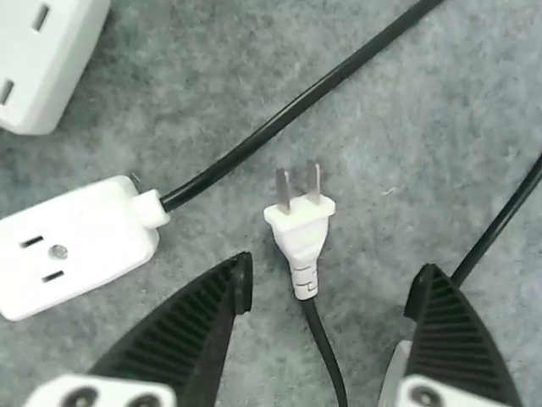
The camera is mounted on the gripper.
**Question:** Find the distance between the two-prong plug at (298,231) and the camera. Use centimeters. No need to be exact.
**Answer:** I'd say 13 centimeters.

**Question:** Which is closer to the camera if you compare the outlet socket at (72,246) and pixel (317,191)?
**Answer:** That's the outlet socket at (72,246).

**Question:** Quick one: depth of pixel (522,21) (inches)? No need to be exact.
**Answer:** It's roughly 5 inches from the lens.

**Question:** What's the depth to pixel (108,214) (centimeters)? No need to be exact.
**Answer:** Estimated at 11 centimeters.

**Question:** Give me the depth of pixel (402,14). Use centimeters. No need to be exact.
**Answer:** Its depth is about 13 centimeters.

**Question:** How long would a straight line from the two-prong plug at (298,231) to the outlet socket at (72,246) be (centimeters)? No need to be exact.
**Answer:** Straight line: 7 centimeters.

